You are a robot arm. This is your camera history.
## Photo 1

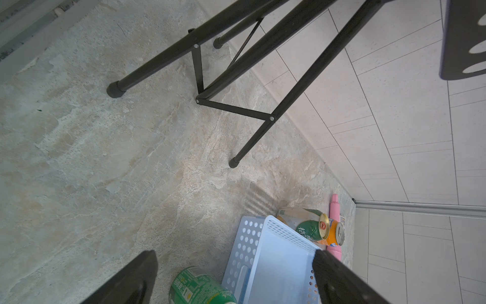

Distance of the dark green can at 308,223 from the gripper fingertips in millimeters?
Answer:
~341 millimetres
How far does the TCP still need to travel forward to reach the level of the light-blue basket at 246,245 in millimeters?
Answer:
~148 millimetres
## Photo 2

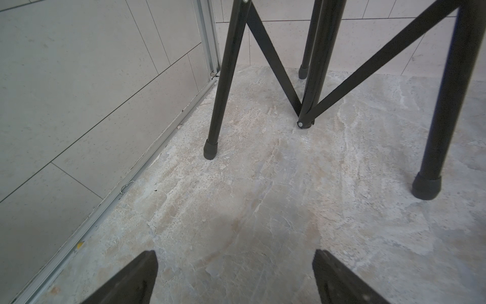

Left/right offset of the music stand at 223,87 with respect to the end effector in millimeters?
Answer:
13 millimetres to the left
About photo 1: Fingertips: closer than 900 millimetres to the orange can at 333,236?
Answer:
Yep
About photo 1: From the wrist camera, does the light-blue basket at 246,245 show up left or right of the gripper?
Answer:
Right
